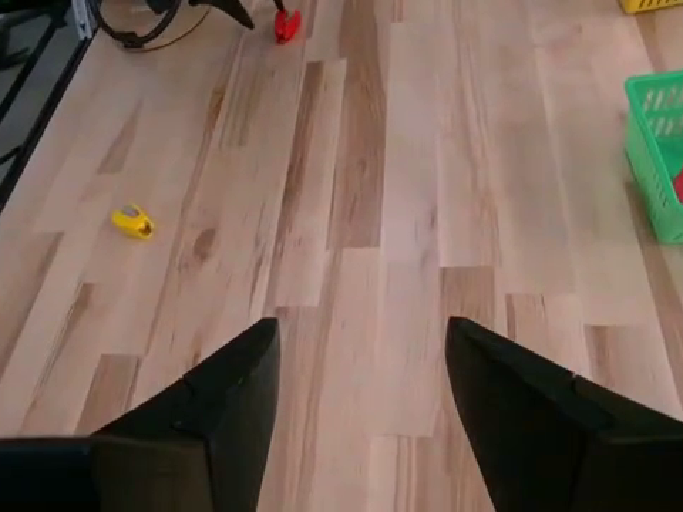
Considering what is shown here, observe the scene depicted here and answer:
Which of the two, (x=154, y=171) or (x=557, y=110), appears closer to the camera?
(x=557, y=110)

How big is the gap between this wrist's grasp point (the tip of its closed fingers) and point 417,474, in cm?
20.4

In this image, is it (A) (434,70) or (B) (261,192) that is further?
(A) (434,70)

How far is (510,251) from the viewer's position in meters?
0.34

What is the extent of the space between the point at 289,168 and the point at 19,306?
27.4 cm

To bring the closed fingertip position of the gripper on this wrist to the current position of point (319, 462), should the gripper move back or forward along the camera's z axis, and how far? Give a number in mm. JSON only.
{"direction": "forward", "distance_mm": 180}

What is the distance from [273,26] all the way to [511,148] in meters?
0.31

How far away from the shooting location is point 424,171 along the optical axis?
0.39 m

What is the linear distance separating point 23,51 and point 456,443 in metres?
3.00

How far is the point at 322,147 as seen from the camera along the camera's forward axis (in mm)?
424

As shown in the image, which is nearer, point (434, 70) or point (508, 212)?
point (508, 212)

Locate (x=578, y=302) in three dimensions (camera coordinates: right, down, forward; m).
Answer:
(0.157, 0.031, 0.308)

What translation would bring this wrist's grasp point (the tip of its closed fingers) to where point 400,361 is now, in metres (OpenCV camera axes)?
(0.033, 0.053, 0.202)

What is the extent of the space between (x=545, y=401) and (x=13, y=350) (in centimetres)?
44.1

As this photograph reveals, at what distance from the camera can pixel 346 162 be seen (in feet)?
1.34

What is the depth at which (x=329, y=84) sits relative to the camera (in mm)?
465

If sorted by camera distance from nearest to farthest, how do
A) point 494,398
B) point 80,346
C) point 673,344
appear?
point 494,398 → point 673,344 → point 80,346

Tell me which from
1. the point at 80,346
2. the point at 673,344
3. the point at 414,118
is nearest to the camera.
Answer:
the point at 673,344

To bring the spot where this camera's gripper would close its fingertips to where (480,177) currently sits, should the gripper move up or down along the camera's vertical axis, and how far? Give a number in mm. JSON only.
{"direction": "up", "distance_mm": 82}

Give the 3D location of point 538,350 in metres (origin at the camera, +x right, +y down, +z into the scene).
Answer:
(0.126, 0.061, 0.298)

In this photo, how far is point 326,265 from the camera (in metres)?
0.36

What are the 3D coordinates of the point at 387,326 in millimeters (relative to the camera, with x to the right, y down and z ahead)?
(32, 50, 326)

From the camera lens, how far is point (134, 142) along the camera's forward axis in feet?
1.58

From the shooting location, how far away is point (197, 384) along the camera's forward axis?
7.1cm

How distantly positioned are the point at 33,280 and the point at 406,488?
1.214 ft

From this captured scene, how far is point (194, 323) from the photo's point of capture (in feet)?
1.17
